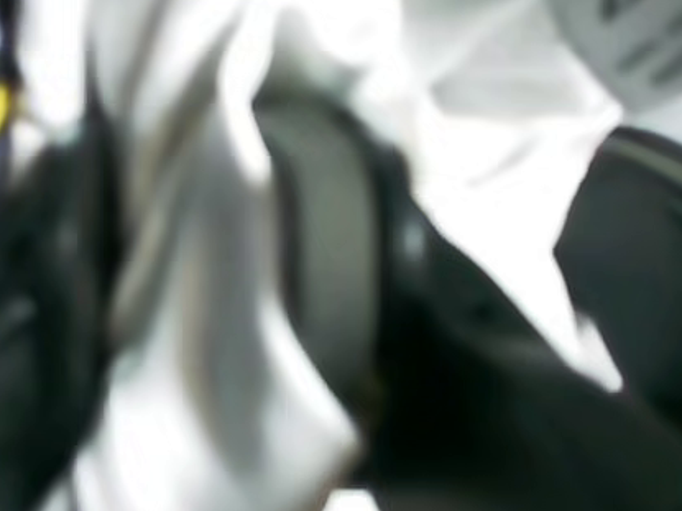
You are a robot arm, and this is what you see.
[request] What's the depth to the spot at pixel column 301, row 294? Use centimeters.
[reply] It's roughly 9.0 cm from the lens.
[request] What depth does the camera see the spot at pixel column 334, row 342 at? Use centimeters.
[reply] It's roughly 9.1 cm from the lens.
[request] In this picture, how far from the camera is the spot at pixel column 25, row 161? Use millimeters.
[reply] Maybe 87 mm.
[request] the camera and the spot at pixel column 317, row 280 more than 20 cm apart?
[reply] no
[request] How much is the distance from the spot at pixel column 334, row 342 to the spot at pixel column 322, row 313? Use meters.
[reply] About 0.003 m apart.
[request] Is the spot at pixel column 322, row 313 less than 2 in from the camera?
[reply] no
